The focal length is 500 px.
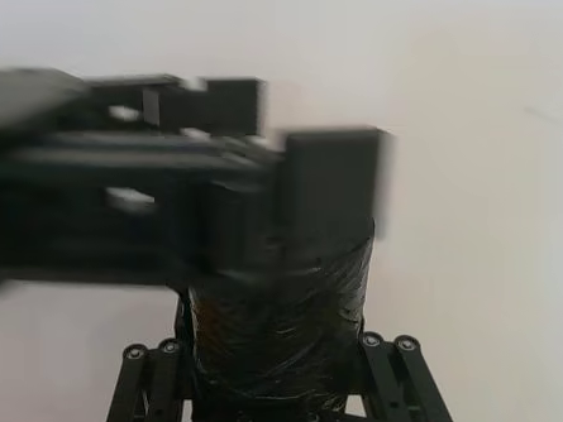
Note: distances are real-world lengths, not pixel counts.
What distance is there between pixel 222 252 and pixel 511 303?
0.18m

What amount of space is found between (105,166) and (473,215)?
188 millimetres

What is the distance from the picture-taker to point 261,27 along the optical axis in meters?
0.23

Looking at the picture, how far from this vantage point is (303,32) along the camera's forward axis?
0.757 feet

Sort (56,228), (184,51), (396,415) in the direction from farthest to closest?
(184,51) > (396,415) > (56,228)

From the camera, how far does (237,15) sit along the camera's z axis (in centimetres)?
23.6

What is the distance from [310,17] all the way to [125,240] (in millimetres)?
179

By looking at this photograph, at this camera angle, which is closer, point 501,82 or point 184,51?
point 501,82

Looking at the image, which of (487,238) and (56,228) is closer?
(56,228)

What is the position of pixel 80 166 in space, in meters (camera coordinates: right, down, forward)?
(-0.032, -0.007, 0.076)

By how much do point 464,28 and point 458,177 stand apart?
0.208 ft

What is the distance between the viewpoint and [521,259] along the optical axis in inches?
8.79

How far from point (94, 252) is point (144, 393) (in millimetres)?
64

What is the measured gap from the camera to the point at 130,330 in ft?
0.89

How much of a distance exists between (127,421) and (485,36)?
196 mm

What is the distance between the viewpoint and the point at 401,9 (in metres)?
0.22

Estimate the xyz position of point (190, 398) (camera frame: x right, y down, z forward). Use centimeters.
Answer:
(-2.4, 5.0, 13.1)

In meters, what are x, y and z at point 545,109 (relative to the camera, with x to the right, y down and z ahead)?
(0.108, -0.042, 0.210)

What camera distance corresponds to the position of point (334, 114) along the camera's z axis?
0.23 meters

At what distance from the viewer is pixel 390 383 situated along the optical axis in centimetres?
13.0

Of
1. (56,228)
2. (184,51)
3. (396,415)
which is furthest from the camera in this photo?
(184,51)

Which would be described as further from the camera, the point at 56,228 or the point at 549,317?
the point at 549,317

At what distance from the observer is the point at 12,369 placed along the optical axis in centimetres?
29.2
